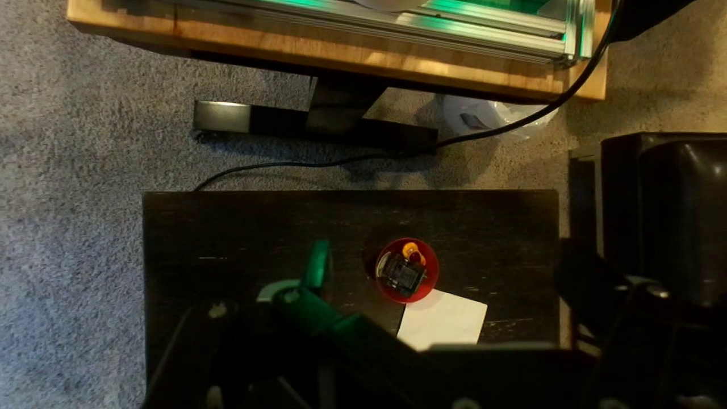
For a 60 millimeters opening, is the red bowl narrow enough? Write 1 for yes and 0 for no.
0
